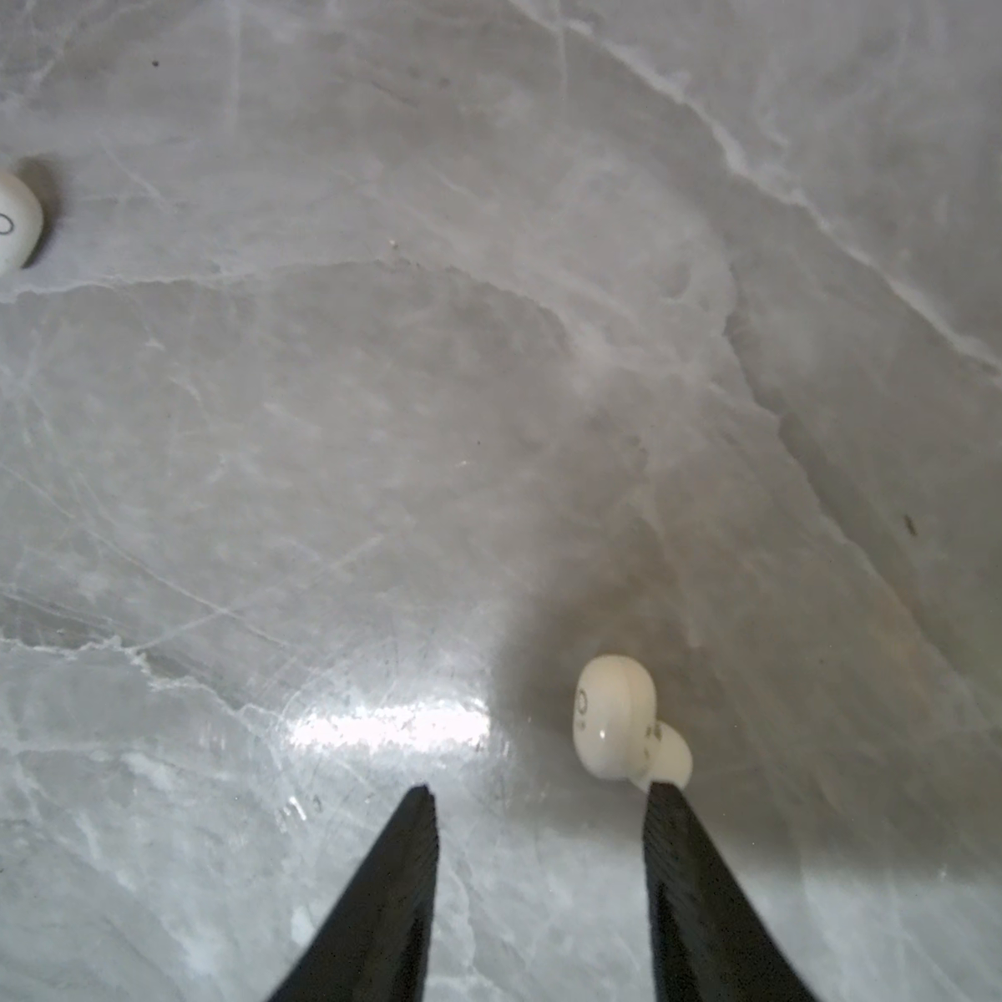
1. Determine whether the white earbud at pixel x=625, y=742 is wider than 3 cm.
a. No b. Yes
a.
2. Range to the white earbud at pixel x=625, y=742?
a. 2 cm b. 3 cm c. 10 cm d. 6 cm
c.
